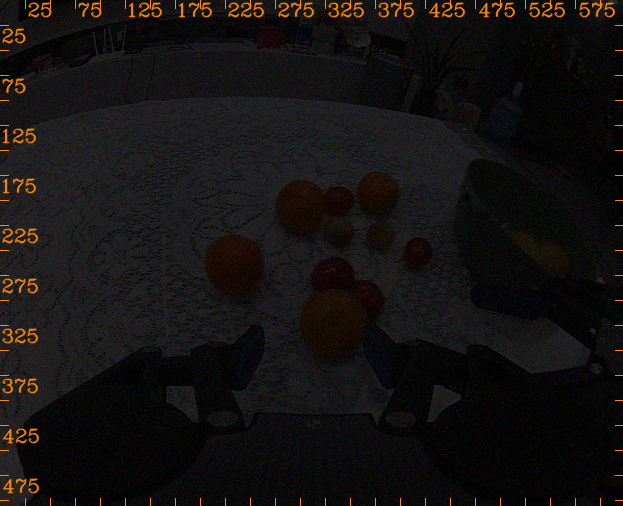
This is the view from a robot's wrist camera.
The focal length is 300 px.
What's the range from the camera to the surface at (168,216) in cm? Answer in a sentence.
Judging by eye, the surface at (168,216) is 26.1 centimetres from the camera.

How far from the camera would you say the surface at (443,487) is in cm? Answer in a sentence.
In camera coordinates, the surface at (443,487) has a depth of 3.8 centimetres.

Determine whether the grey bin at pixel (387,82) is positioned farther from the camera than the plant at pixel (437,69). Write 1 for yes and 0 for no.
0

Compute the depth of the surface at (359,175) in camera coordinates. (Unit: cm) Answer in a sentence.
Relative to the camera, the surface at (359,175) sits at a depth of 37.4 centimetres.

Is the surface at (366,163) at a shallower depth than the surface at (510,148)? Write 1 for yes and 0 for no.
1

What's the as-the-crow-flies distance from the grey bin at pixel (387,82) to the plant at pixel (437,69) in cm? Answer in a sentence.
From the grey bin at pixel (387,82) to the plant at pixel (437,69) it is 61.7 centimetres.

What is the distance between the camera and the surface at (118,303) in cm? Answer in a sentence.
The estimated depth of the surface at (118,303) from the camera is 19.5 centimetres.

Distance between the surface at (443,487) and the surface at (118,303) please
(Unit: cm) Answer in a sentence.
The distance from the surface at (443,487) to the surface at (118,303) is 23.2 centimetres.

